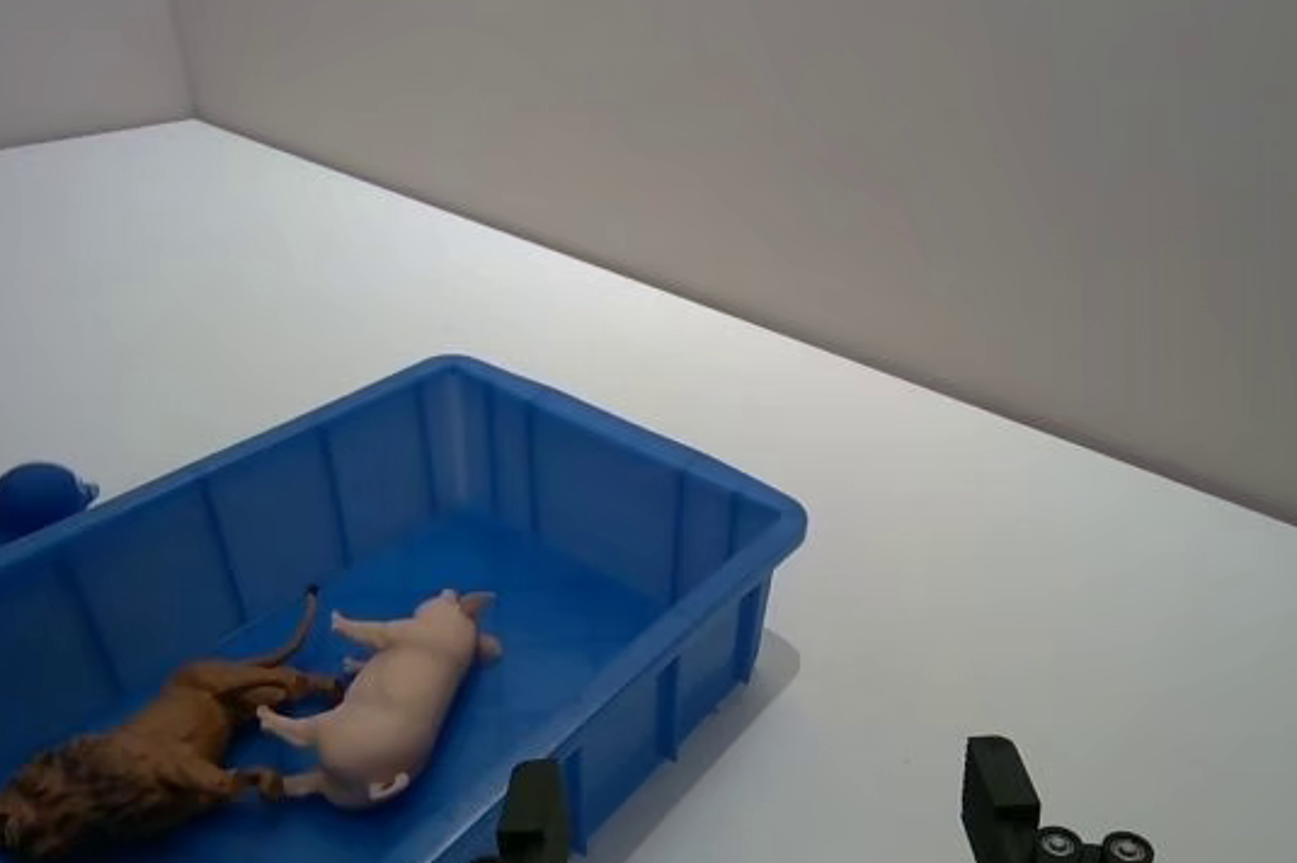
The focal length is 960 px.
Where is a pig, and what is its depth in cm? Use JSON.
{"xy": [391, 699], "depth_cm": 30.3}
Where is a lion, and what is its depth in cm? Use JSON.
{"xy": [124, 762], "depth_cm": 26.3}
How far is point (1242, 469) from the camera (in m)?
0.501
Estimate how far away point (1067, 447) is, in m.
0.533
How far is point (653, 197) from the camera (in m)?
0.622
